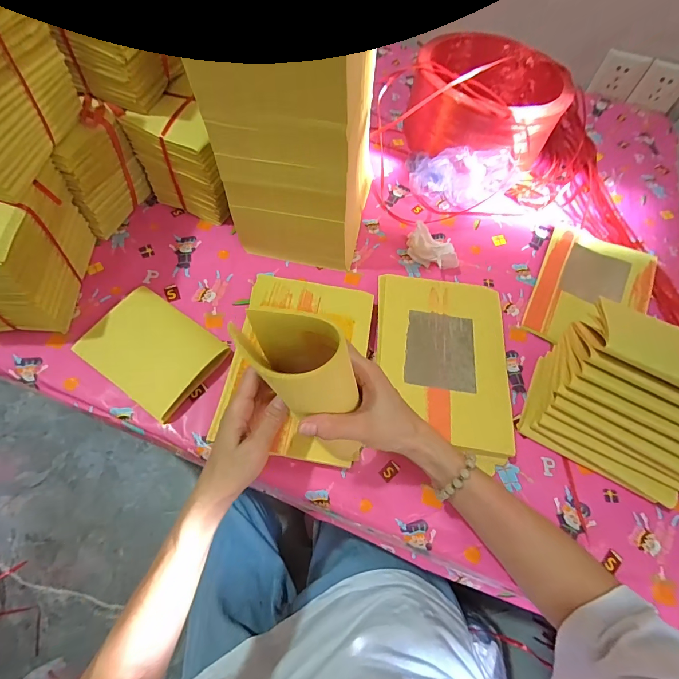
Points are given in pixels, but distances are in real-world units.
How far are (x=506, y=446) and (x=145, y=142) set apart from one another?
1.965 ft

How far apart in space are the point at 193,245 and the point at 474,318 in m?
0.426

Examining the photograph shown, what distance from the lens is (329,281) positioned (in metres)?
0.547

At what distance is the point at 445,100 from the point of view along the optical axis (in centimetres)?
60.9

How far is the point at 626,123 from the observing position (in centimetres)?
78.7

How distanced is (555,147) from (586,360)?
523 millimetres

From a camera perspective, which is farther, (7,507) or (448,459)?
(7,507)

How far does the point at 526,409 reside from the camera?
1.502 ft

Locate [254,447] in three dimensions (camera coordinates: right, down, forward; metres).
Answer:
(-0.076, 0.096, 0.326)

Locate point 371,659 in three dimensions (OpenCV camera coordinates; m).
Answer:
(0.036, 0.362, 0.413)

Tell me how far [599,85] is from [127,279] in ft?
3.439

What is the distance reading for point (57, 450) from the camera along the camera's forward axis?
111.0 cm

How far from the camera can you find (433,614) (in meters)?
0.462

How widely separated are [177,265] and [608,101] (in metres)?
0.985

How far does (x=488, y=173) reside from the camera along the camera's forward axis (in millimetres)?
621

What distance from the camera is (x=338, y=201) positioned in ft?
1.499

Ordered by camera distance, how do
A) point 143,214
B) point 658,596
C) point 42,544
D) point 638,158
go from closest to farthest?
point 658,596, point 143,214, point 638,158, point 42,544

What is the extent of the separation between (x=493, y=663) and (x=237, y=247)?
2.319ft

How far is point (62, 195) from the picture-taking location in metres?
0.452

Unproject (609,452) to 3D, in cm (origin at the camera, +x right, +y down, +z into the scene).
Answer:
(29.8, 12.5, 40.4)

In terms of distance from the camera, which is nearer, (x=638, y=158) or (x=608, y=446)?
(x=608, y=446)

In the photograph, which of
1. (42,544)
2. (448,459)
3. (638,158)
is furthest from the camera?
(42,544)

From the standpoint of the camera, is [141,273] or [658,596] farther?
[141,273]
